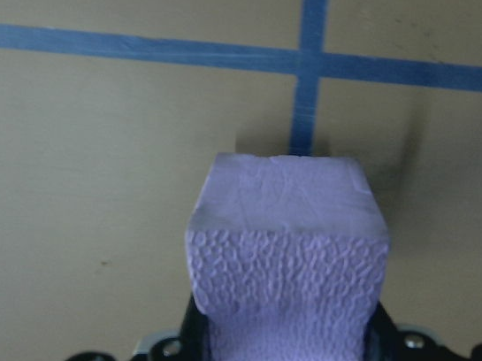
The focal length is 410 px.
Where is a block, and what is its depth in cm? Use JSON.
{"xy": [286, 241], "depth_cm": 11.9}
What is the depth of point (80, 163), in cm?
19.5
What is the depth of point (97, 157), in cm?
19.3
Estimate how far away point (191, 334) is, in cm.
11.9
